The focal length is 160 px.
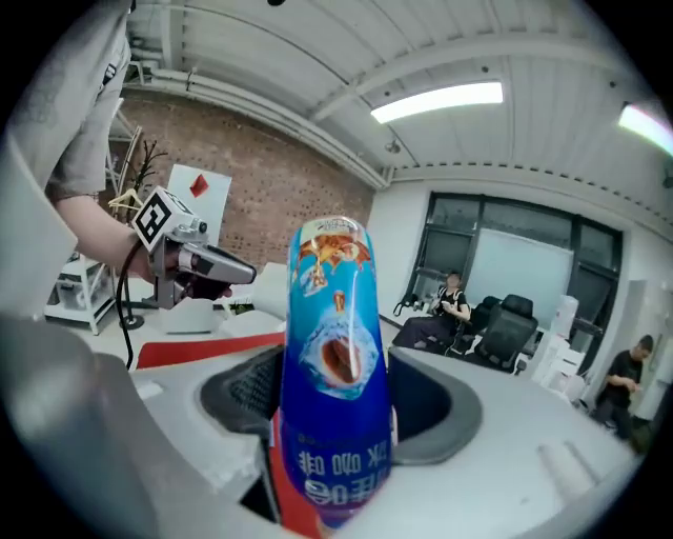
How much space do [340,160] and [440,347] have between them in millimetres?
3191

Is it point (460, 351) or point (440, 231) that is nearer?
point (460, 351)

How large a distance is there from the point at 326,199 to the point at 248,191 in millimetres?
1249

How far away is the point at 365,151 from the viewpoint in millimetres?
2427

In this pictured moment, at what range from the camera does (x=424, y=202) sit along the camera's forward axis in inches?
99.16

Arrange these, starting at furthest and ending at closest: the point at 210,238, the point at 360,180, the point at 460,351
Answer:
the point at 360,180
the point at 460,351
the point at 210,238

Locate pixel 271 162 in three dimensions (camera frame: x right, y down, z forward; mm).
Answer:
(-890, -1438, 1826)

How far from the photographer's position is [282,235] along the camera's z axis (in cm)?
224.8

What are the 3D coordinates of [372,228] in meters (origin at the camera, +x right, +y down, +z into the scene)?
(0.745, -0.843, 3.262)

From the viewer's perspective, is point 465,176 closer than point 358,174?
Yes

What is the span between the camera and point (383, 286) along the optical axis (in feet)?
9.873

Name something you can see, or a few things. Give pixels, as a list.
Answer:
- blue drink can (334, 388)

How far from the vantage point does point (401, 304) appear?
2.722 meters

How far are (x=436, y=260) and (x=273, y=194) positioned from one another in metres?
2.885

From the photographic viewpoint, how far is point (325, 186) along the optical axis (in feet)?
8.099

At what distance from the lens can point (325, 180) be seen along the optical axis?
7.980 ft

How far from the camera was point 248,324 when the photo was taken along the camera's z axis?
112.5 cm

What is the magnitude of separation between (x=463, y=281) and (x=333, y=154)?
2919 mm
